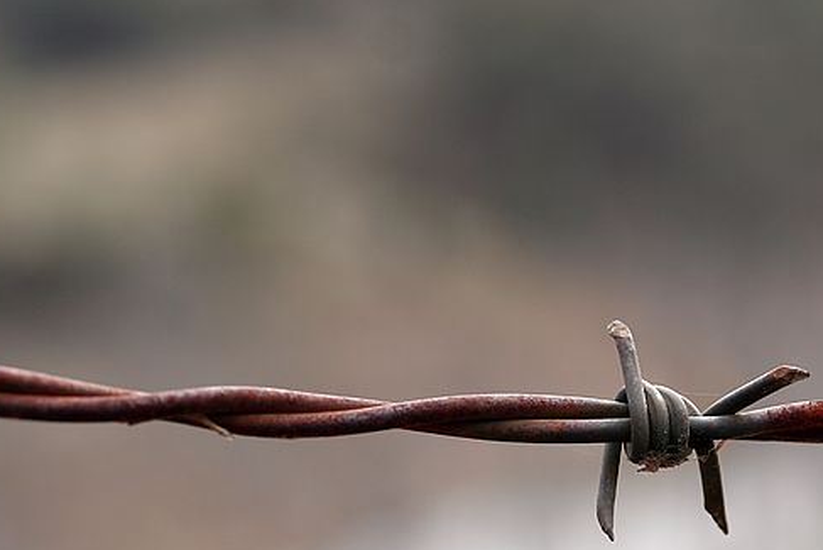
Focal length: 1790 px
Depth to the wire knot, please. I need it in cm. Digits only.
22.7
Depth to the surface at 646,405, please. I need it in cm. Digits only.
22.6
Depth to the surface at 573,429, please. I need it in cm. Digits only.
22.7
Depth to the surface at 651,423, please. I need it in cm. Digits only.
22.6
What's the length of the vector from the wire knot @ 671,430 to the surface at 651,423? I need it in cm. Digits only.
0.3
